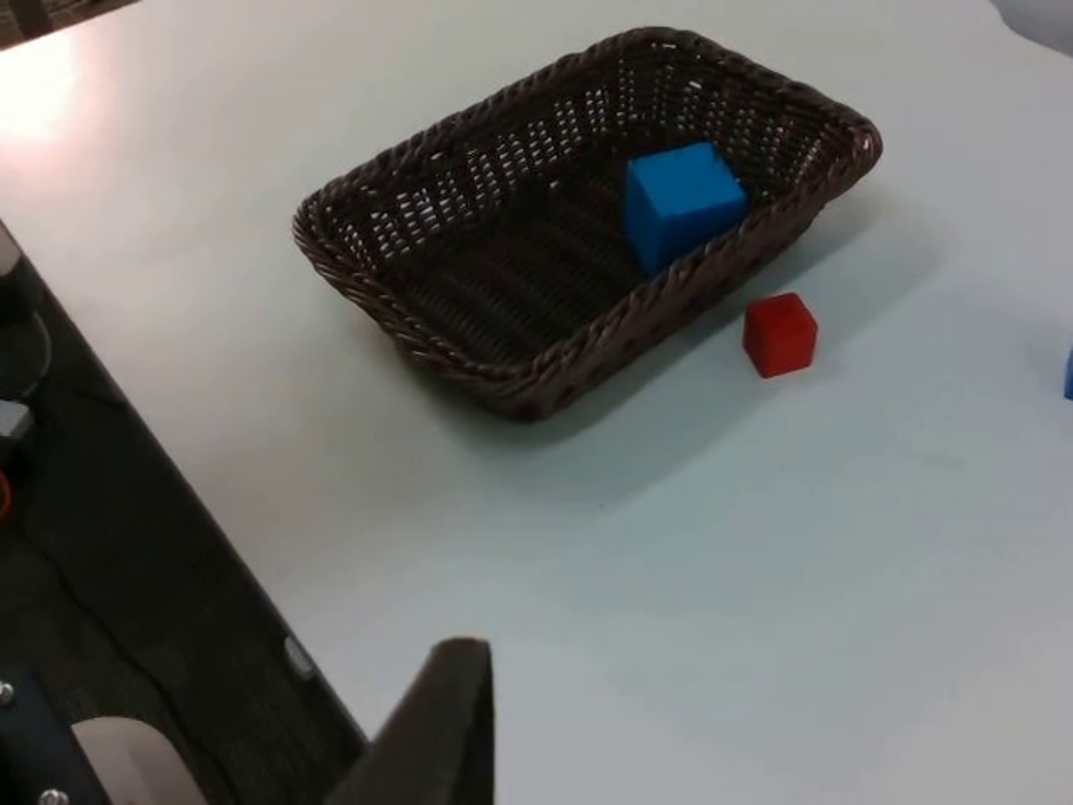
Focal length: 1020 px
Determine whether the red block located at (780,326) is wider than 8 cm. No.
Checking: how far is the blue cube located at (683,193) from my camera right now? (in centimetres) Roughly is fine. 54
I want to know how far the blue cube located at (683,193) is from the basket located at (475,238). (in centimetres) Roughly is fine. 13
